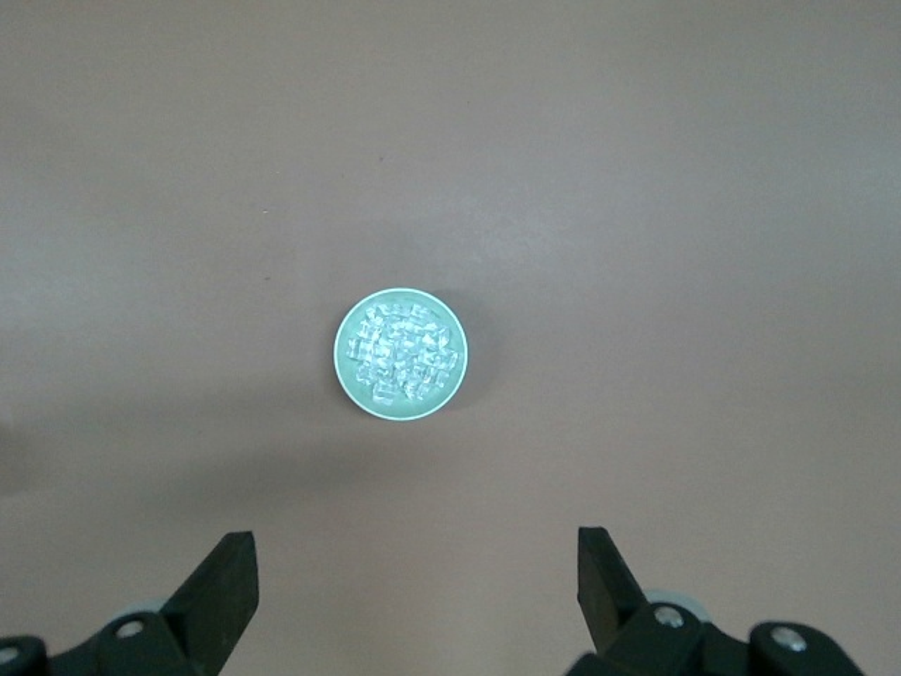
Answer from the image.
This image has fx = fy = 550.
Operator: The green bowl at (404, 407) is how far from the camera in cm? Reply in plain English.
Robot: The green bowl sits 57.6 centimetres from the camera.
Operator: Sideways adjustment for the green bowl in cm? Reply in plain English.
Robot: Measured left/right from the fingertips, the green bowl sits 3.7 centimetres to the left.
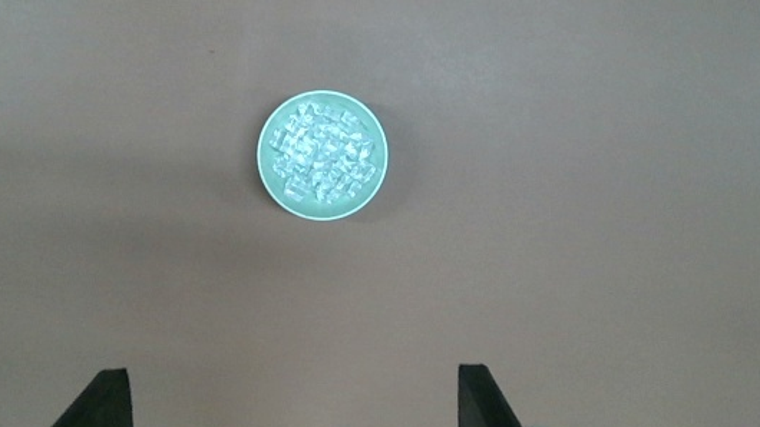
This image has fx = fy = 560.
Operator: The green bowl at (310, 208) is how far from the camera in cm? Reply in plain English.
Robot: The green bowl sits 59.9 centimetres from the camera.
